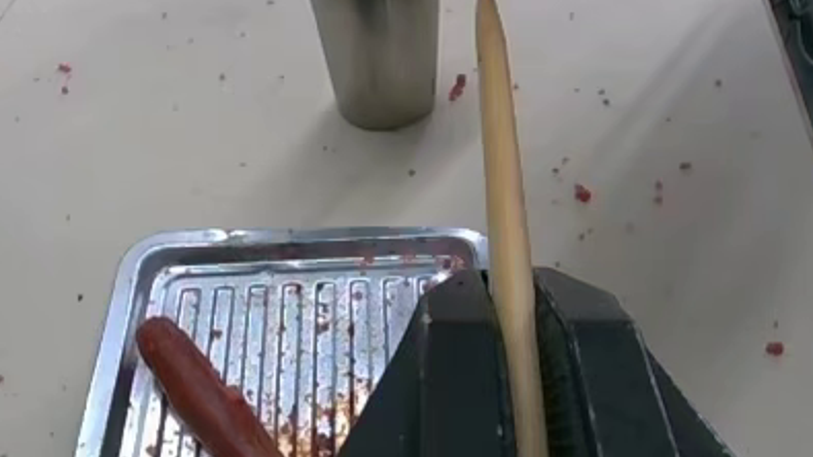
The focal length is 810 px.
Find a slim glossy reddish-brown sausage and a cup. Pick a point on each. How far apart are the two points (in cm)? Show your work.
Slim glossy reddish-brown sausage: pixel (213, 408), depth: about 24.9 cm
Cup: pixel (377, 15), depth: about 30.7 cm
Gap in the image plane: about 14.5 cm
Depth gap = 30.7 - 24.9 = 5.8 cm
Total distance = sqrt(gap in the image plane^2 + depth gap^2) = sqrt(14.5^2 + 5.8^2) = 15.6 cm
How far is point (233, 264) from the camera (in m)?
0.301
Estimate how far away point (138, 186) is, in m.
0.339
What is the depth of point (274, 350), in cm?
27.3
